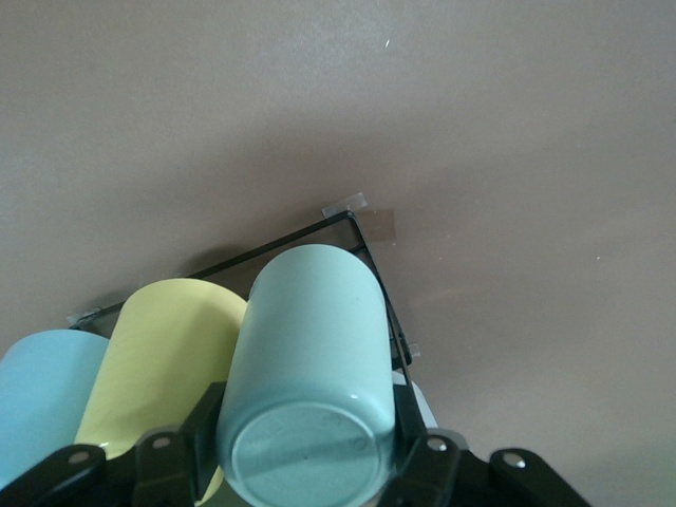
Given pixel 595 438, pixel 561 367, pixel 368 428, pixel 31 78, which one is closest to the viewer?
pixel 368 428

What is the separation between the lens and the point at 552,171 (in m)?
0.280

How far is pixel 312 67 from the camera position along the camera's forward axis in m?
0.249

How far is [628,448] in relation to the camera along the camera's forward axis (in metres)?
0.380

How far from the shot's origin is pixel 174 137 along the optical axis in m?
0.260

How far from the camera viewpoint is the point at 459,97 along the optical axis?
260mm

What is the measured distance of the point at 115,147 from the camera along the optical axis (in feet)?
0.853

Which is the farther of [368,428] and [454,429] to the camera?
[454,429]

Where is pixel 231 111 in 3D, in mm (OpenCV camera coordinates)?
(-68, -90, 256)

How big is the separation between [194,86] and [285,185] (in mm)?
82

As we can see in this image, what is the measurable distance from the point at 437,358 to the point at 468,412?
6.6 cm

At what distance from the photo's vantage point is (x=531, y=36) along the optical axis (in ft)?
0.816

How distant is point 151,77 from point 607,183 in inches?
12.24

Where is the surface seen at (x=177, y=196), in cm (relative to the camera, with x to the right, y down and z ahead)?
(-10.9, -3.9, 27.4)

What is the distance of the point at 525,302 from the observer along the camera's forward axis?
31.7 centimetres

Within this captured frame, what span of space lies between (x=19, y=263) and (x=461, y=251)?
0.314 m

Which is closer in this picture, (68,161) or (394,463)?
(394,463)
